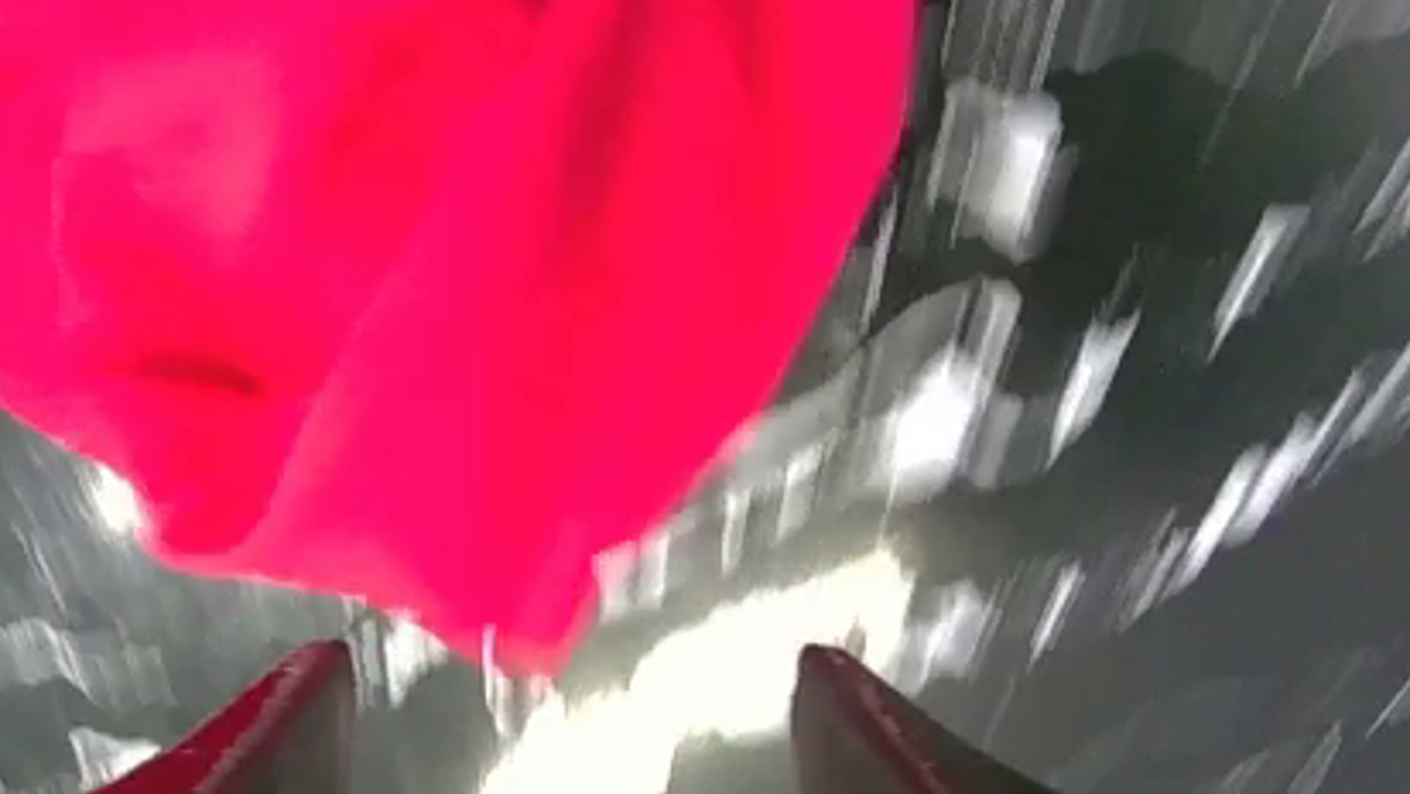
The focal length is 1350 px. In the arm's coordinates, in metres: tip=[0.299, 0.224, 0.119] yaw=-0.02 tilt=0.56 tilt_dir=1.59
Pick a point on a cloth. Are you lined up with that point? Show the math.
Cloth: at (347, 83)
Where the gripper would land: (585, 495)
Gap right in the image ≈ -0.032 m
Gap up in the image ≈ 0.062 m
Image right, in the arm's axes = (cos(yaw), sin(yaw)) = (cos(-0.02), sin(-0.02)) = (1.000, -0.020)
Image up, in the arm's axes = (-sin(yaw), cos(yaw)) = (0.020, 1.000)
Move = gap right × image right + gap up × image up = -0.032 × (1.000, -0.020) + 0.062 × (0.020, 1.000) = (-0.031, 0.063) m
Goal = tip + move = (0.299, 0.224) + (-0.031, 0.063) = (0.268, 0.287) m
Length of the move = √((-0.031)² + 0.063²) = 0.070 m
Lined up (within 0.02 m)? 0.070 ≥ 0.02, so no
